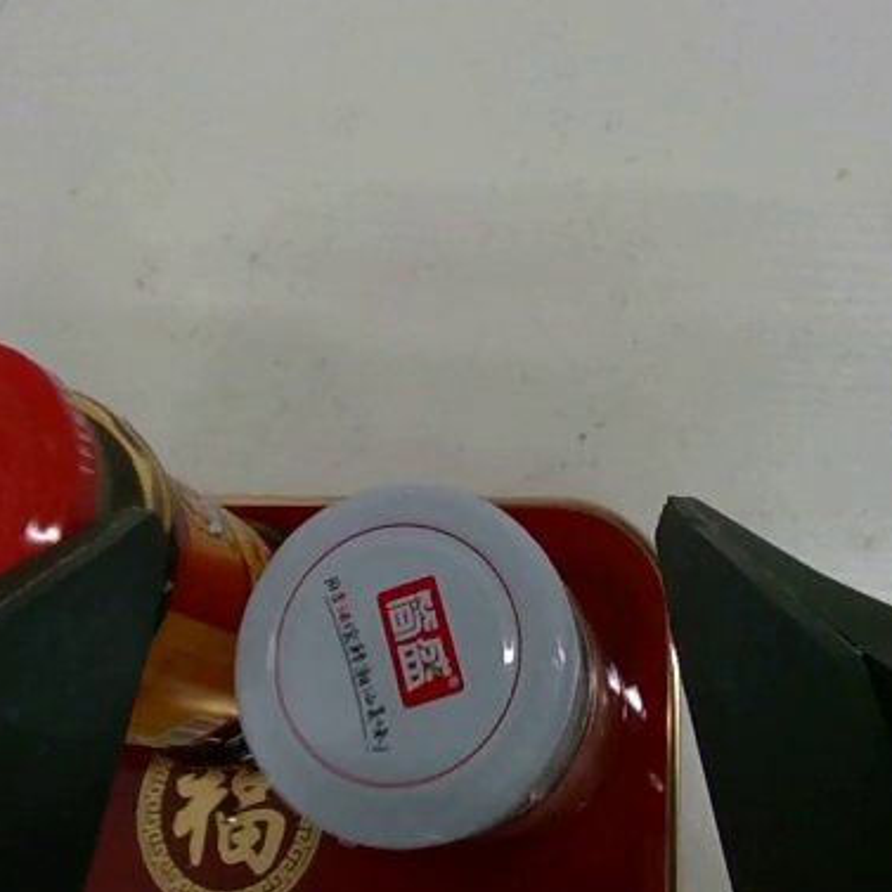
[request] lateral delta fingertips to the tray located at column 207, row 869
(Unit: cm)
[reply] Roughly 5.7 centimetres left.
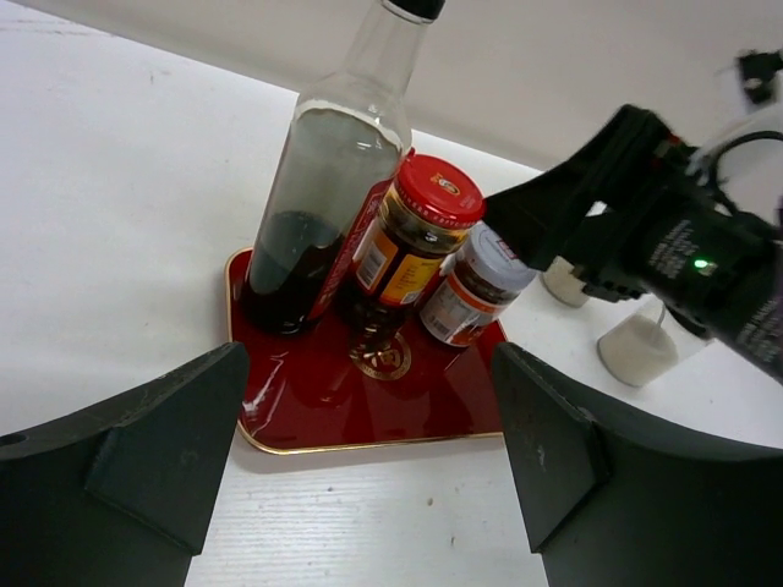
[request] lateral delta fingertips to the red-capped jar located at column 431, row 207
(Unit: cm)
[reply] Roughly 3.4 centimetres right.
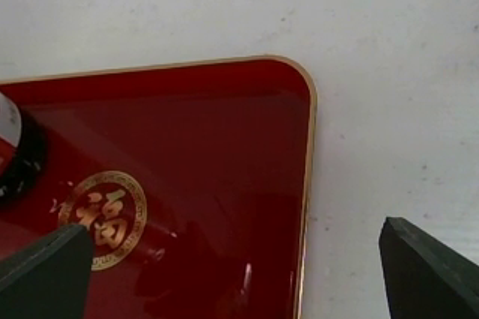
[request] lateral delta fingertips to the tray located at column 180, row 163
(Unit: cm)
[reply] Roughly 3.3 centimetres left.
